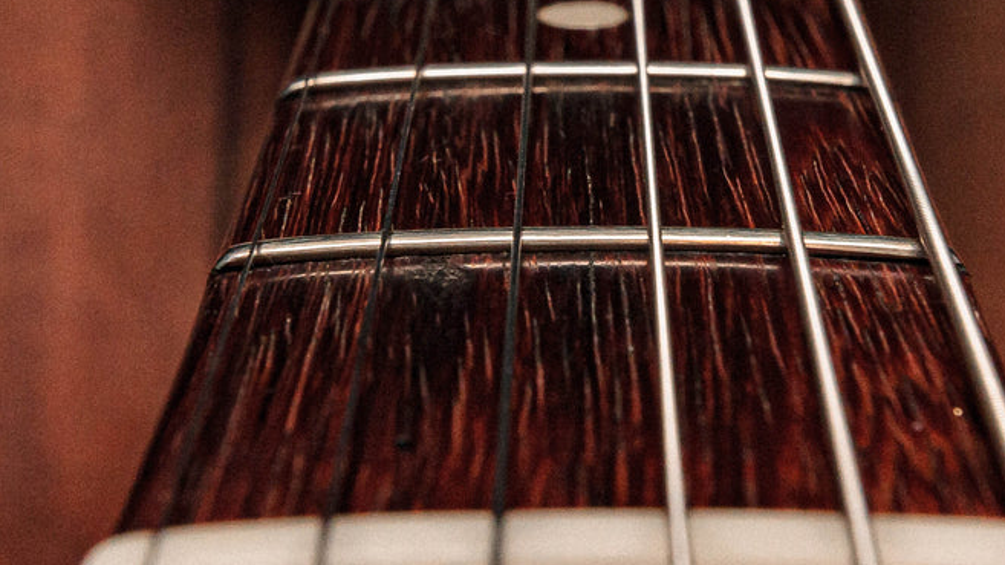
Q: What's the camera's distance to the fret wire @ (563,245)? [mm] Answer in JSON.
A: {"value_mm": 109}
